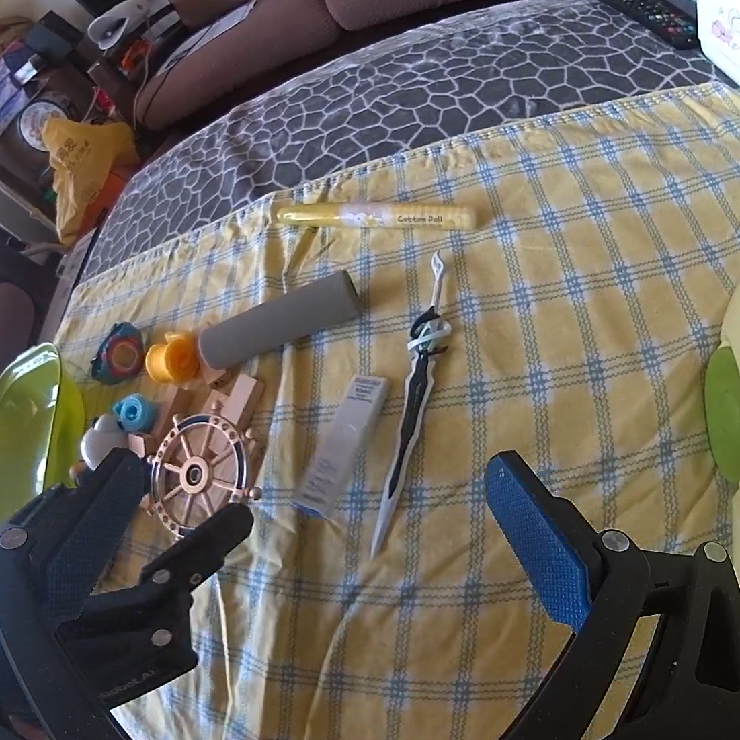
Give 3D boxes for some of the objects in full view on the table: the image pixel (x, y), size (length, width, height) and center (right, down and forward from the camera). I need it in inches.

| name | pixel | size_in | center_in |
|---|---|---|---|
| gray cylinder | [332, 300] | [3.9, 0.8, 1.2] | [-2.0, -0.9, 9.3] |
| yellow tube | [363, 215] | [5.7, 0.5, 0.6] | [-0.1, -3.8, 10.1] |

